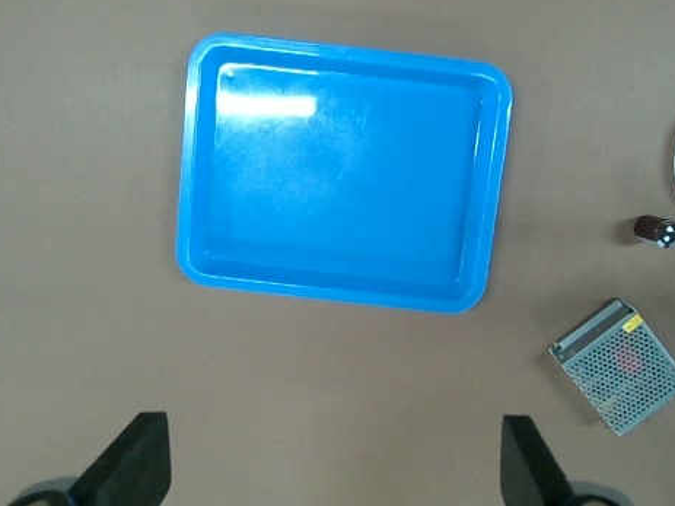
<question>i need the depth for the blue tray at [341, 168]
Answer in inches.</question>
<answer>24.3</answer>
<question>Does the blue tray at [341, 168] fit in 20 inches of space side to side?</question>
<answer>Yes</answer>
